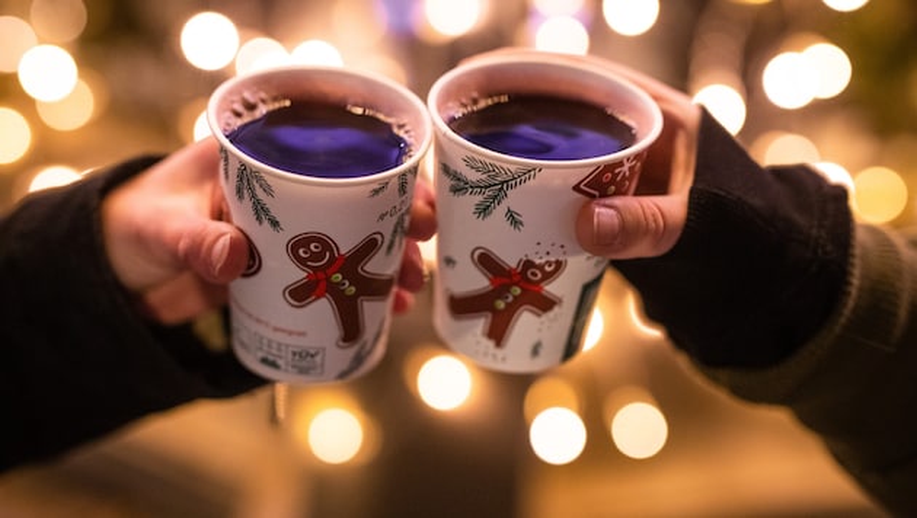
Is the white paper cup seen at (523, 214)'s width under 40 mm? Return a boolean.
Answer: false
Please give distance of the white paper cup seen at (523, 214) from the dark purple liquid seen at (543, 128). Measure in millimetres.
Answer: 43 mm
If I'm looking through this camera, how far away is the white paper cup seen at (523, 214)? Measure in millimetres.
Answer: 469 mm
What's the minimum gripper opening that fits around the black sleeve seen at (747, 258)? Measure in millimetres.
Answer: 76 mm
How long is the white cup lip seen at (552, 64) in reality? Measure in millimetres.
Answer: 80 mm
how far away is the dark purple liquid seen at (543, 128) from the camera in this shot
Measure in millimetres.
Answer: 498 mm
